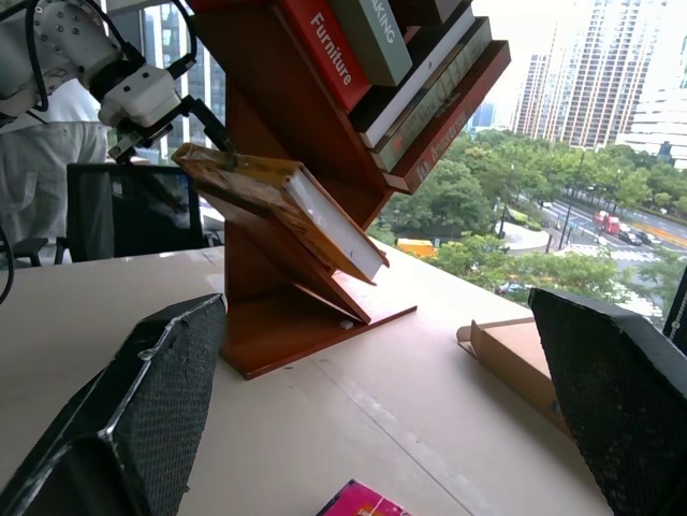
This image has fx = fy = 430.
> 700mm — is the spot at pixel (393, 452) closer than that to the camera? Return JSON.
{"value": true}
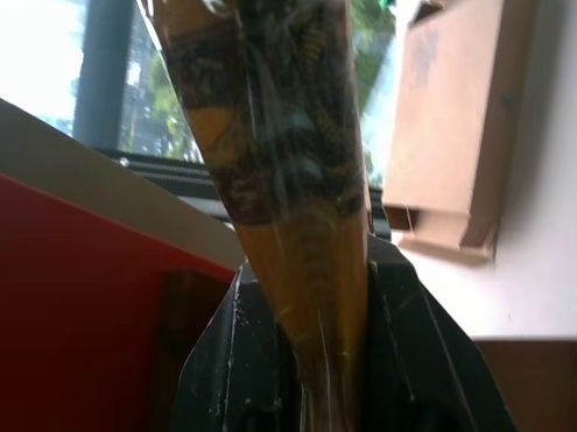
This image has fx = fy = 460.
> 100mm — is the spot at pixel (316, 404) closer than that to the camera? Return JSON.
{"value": true}
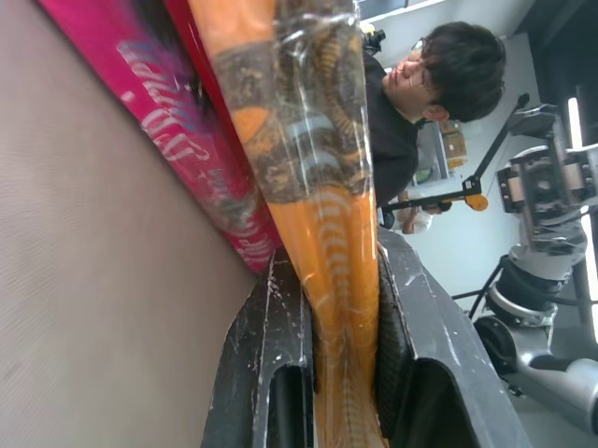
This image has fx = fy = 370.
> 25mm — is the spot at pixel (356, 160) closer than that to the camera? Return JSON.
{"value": false}
